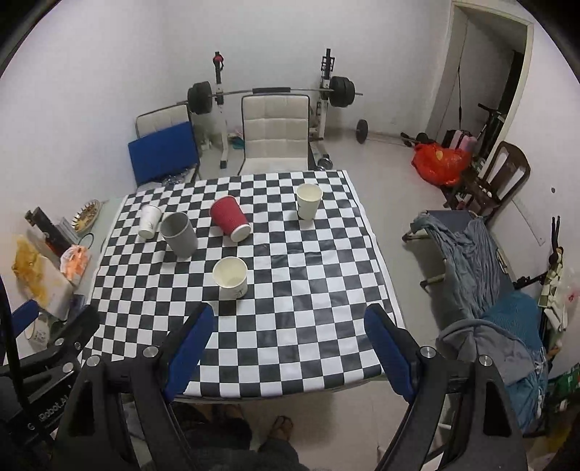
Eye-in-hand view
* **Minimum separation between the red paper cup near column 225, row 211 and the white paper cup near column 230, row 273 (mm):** 103
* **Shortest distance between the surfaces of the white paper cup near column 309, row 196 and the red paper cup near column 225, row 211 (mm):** 150
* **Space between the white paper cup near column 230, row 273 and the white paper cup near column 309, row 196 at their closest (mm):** 241
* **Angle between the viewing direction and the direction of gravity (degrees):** 38
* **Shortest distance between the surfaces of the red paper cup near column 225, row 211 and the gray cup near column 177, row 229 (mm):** 64
